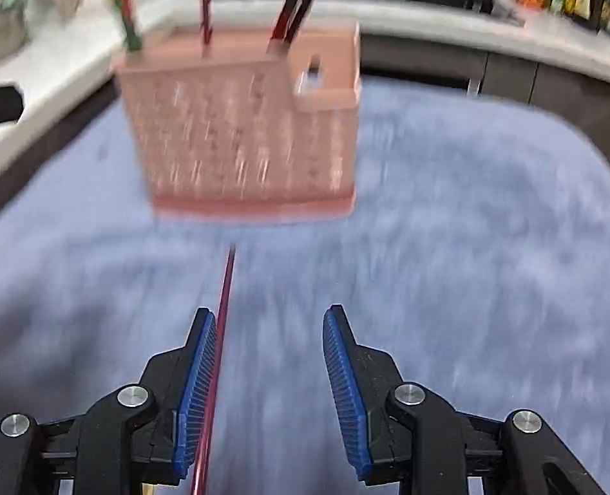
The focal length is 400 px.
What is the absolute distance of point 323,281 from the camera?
29.0 cm

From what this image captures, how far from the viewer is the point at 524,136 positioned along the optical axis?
17.29 inches

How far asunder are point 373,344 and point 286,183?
146 mm

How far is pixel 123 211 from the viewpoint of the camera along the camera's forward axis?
349mm

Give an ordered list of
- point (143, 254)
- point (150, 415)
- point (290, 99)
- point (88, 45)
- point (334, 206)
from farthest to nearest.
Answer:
point (88, 45), point (334, 206), point (143, 254), point (290, 99), point (150, 415)

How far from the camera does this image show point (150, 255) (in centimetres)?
30.8

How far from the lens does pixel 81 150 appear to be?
1.422ft

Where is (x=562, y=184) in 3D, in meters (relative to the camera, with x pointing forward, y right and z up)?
(0.366, 0.283, 0.063)

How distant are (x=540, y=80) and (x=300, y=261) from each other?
754 mm

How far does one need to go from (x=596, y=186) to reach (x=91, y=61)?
0.75 metres

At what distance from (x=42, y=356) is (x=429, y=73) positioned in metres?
0.83

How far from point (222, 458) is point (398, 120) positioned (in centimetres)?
40.4

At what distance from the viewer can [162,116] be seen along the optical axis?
27.7 cm

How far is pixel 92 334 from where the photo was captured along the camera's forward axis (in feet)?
0.83

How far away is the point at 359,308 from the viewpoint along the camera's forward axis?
27.3cm

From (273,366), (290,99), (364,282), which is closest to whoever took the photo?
(273,366)

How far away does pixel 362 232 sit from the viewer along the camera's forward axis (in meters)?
0.32

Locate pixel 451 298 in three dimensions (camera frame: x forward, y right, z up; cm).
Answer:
(27.4, 10.6, -3.7)

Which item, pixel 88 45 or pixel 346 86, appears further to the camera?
pixel 88 45

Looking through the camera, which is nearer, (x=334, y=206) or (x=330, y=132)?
(x=330, y=132)

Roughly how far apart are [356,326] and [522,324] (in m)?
0.12

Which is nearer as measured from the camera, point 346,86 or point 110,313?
point 110,313

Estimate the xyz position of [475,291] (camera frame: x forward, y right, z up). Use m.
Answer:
(0.277, 0.127, -0.034)
